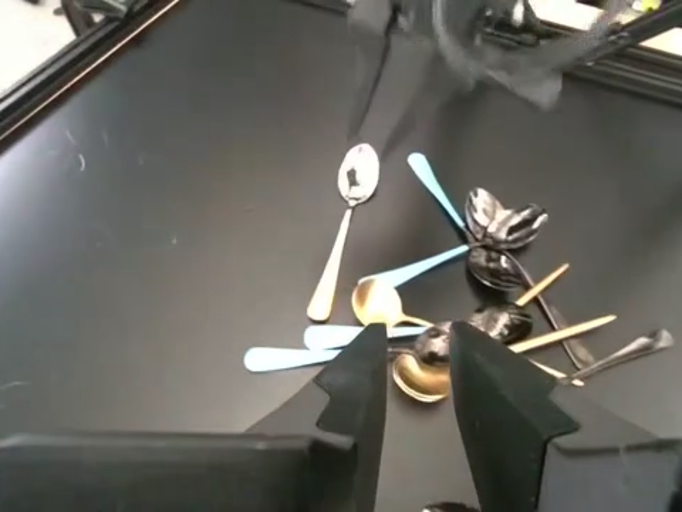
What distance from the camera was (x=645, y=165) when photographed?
1.410 feet

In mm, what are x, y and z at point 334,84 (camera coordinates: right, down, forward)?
(-6, -182, 492)

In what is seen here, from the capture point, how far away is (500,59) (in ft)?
0.905

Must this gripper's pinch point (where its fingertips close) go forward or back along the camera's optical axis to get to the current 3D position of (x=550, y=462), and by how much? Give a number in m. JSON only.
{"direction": "back", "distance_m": 0.053}

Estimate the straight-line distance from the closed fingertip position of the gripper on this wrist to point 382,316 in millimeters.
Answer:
226

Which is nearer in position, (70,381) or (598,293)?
(70,381)

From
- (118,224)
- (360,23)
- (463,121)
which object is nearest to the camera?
(360,23)

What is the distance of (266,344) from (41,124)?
0.322 meters

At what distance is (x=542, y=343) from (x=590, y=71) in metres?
0.357

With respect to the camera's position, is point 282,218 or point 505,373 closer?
point 505,373

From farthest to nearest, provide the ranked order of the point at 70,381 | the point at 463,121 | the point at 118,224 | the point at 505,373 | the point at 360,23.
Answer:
the point at 463,121, the point at 118,224, the point at 70,381, the point at 360,23, the point at 505,373

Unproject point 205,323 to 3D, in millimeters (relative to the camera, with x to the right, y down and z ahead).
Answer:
(-97, 49, 338)

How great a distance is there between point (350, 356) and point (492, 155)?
0.396m

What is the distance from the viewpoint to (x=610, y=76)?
49.8 centimetres

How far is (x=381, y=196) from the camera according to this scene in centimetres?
40.5

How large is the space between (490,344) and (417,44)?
243 millimetres

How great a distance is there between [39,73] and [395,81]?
0.379 meters

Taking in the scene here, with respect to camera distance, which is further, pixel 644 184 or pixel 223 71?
pixel 223 71

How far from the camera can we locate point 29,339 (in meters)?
0.333

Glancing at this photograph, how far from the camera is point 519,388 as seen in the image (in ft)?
0.228

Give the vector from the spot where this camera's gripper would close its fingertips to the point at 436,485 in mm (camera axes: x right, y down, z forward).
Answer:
(41, 120, 166)

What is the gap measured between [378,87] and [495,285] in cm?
16.9

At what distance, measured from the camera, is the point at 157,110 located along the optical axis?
18.40 inches

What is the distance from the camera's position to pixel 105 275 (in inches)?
14.25

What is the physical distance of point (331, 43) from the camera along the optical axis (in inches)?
21.01

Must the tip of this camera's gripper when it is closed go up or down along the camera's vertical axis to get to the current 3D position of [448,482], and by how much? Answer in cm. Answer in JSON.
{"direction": "down", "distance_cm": 11.9}

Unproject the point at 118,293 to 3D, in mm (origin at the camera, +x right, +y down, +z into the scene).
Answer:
(-165, 28, 353)
